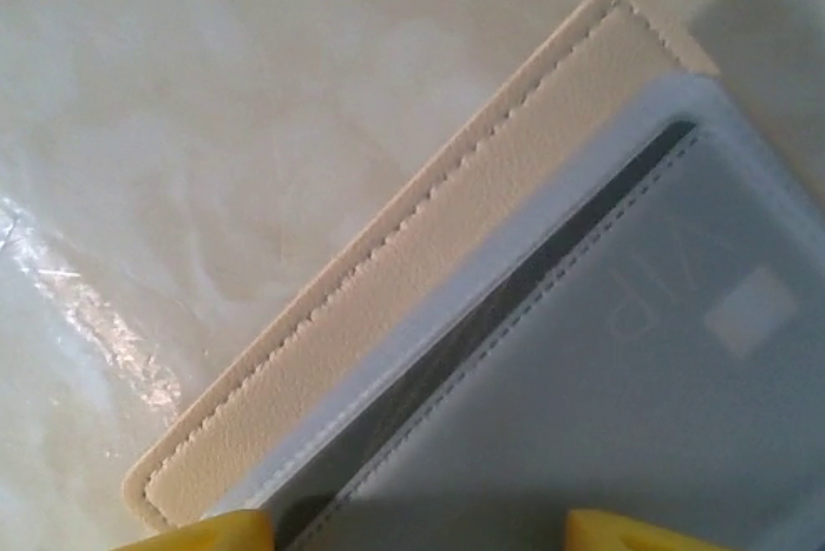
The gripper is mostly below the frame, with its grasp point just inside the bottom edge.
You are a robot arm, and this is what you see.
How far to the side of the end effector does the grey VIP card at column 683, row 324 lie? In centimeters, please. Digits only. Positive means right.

3.6

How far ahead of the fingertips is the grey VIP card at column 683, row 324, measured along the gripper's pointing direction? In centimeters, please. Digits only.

1.1

